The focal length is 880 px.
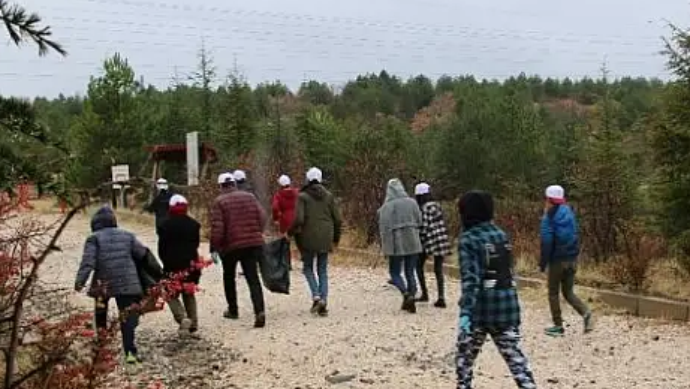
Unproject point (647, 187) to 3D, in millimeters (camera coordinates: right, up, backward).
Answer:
(4152, 96, -11917)

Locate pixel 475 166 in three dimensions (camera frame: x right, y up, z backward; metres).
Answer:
(3.83, 0.82, -25.84)

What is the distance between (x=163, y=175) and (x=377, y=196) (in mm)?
12866

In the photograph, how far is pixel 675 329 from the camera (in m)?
9.08

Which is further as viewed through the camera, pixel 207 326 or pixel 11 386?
pixel 207 326

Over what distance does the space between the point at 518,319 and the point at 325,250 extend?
14.8ft

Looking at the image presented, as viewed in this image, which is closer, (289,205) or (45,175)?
(45,175)

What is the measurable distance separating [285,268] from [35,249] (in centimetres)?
320

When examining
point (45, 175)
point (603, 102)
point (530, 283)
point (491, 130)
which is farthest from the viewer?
point (491, 130)

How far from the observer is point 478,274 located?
597 cm

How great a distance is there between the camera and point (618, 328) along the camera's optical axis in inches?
364

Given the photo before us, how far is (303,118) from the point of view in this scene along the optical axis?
98.9 feet

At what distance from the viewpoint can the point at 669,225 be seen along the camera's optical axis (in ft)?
37.8

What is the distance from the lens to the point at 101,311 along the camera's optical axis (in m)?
7.39

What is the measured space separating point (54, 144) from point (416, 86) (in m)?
76.2

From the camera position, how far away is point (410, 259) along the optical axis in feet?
34.2

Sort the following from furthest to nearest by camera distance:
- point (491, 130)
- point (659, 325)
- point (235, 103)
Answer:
point (235, 103) > point (491, 130) > point (659, 325)

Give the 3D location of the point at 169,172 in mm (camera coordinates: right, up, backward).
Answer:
(-5923, 725, -30378)

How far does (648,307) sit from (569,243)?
1.88m

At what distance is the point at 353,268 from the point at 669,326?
6.34 meters

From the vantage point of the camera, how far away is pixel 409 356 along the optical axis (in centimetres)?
819

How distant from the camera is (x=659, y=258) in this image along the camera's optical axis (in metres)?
11.4

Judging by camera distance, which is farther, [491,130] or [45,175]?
[491,130]
